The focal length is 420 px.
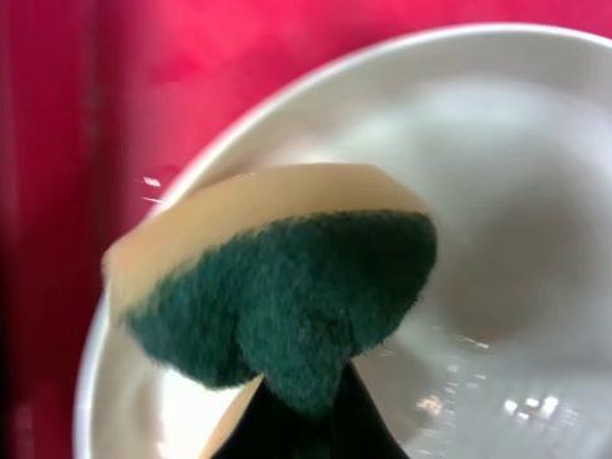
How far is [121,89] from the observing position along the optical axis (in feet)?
0.305

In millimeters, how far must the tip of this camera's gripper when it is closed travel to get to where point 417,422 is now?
46

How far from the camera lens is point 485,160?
0.104m

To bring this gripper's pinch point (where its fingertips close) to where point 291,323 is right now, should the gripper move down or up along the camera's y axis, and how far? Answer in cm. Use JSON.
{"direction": "up", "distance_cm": 1.8}

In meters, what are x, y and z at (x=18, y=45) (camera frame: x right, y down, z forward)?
(-0.056, -0.036, 0.081)

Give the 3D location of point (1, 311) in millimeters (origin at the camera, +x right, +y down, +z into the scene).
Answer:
(-65, 17, 88)

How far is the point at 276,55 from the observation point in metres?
0.097

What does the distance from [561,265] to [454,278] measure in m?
0.032

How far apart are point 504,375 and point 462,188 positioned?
0.191 ft

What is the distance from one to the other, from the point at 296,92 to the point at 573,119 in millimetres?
71

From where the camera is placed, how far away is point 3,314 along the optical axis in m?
0.088

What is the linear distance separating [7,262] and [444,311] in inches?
4.13

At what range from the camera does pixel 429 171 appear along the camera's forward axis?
0.339 feet

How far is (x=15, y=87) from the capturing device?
0.082 meters

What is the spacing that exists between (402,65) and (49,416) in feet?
0.381

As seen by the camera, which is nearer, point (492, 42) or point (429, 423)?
point (492, 42)

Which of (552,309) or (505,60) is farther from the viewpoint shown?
(552,309)

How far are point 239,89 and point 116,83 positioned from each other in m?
0.027

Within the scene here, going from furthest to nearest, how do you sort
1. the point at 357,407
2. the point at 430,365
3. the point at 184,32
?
the point at 430,365 > the point at 184,32 > the point at 357,407

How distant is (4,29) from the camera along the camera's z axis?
7.9cm

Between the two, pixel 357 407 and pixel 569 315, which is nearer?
pixel 357 407

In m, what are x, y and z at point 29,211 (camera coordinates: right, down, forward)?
(-0.058, -0.004, 0.087)

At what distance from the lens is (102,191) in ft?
0.317

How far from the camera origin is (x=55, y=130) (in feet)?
0.289

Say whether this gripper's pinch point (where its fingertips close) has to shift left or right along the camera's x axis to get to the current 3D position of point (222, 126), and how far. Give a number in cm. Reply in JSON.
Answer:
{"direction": "left", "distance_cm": 2.1}

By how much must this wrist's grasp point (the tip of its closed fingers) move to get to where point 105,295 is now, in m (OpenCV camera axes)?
(-0.048, -0.019, 0.002)

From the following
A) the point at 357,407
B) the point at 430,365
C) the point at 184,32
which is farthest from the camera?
the point at 430,365
